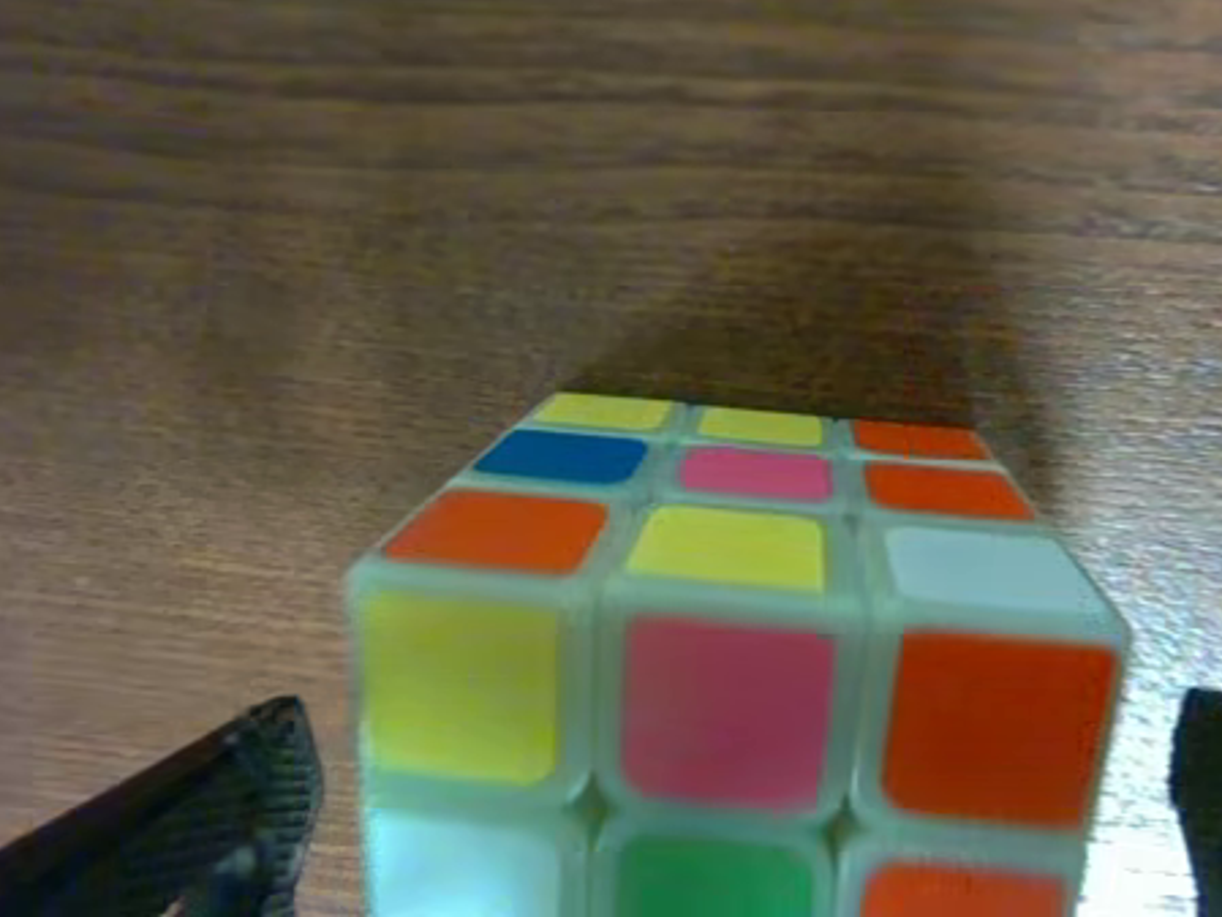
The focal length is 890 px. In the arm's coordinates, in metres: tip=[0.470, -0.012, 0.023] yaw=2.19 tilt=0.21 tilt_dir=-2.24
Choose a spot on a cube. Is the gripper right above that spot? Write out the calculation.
Cube: pixel (695, 866)
Going straight down, the gripper lands at: (734, 622)
Gap right in the image ≈ 0.000 m
Gap up in the image ≈ 0.007 m, ignoring height (the point only appears below the landing spot because of the viewpoint)
Image right, in the arm's axes = (cos(yaw), sin(yaw)) = (cos(2.19), sin(2.19)) = (-0.580, 0.814)
Image up, in the arm's axes = (-sin(yaw), cos(yaw)) = (-0.814, -0.580)
Move = gap right × image right + gap up × image up = 0.000 × (-0.580, 0.814) + 0.007 × (-0.814, -0.580) = (-0.006, -0.004) m
Goal = tip + move = (0.470, -0.012) + (-0.006, -0.004) = (0.464, -0.016) m
Distance to move = √((-0.006)² + (-0.004)²) = 0.007 m
Lined up (within 0.02 m)? 0.007 < 0.02, so yes
